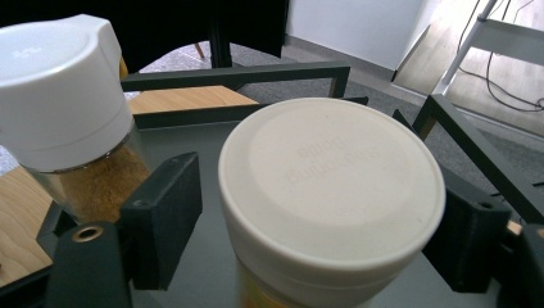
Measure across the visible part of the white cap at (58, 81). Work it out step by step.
True span: about 7.3 cm
Endpoints: (50, 22), (71, 167)
Span in the image = sqrt((71 - 50)^2 + (167 - 22)^2) = 147 px
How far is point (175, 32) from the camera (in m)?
1.269
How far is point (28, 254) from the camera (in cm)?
30.4
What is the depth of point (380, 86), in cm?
177.3
